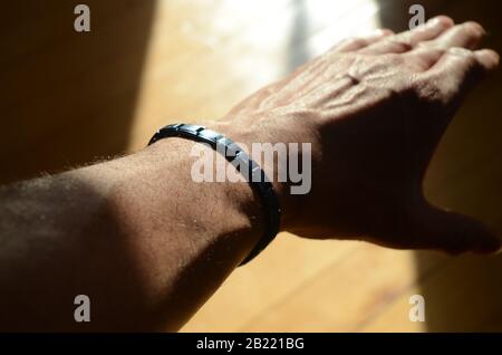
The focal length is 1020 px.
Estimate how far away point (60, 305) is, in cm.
34.4
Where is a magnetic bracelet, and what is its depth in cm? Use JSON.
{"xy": [242, 168], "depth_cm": 40.6}
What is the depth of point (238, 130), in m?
0.443
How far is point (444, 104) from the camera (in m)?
0.481
